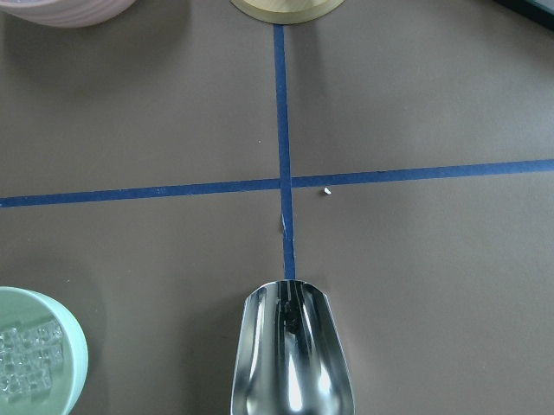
Question: Give me the depth of the shiny scoop. Use cm.
Answer: 33.2 centimetres

